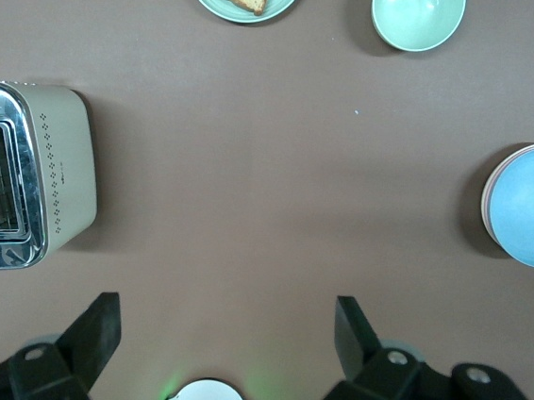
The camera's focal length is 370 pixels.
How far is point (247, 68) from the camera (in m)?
0.602
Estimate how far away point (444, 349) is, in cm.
68.9
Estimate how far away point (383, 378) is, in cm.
9.7
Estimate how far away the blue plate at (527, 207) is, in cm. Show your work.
Real size ≈ 17.8 cm
Edge pixels: (515, 152), (515, 258)
Apparent size = 258 - 152 = 106 px
Distance from the camera = focal length · real size / apparent size = 370 · 17.8 / 106 = 62.1 cm
